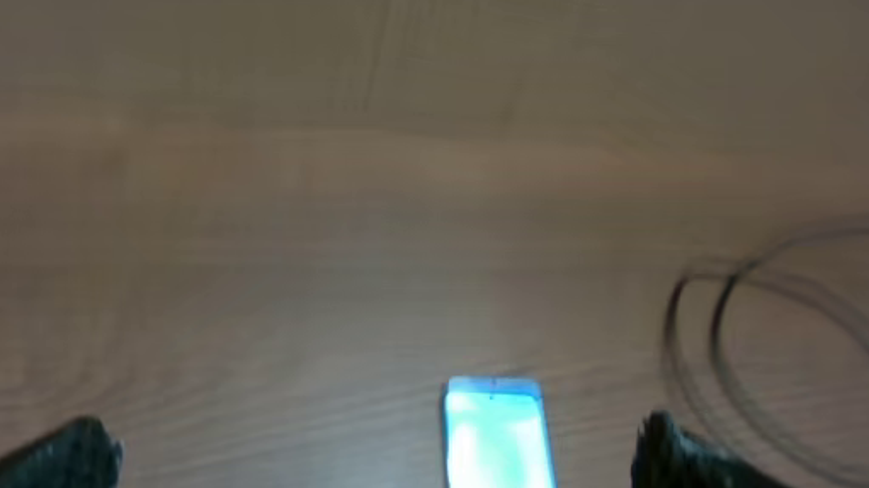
Where do I need to move, side to side and up and down, to be pointing at the phone (inches)? Leave out the unit. Count right and up as positive.
3.2, -9.1
Guess how far the phone is from the lens. Give it in inches. Leave out the unit.
15.0
